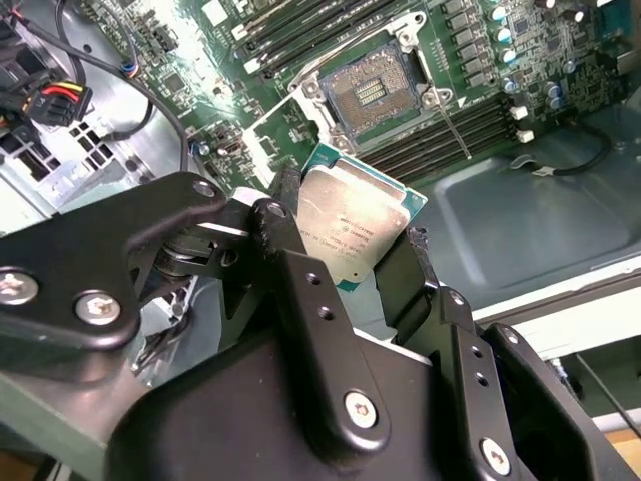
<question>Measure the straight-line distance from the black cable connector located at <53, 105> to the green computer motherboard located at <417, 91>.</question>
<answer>22.7 cm.</answer>
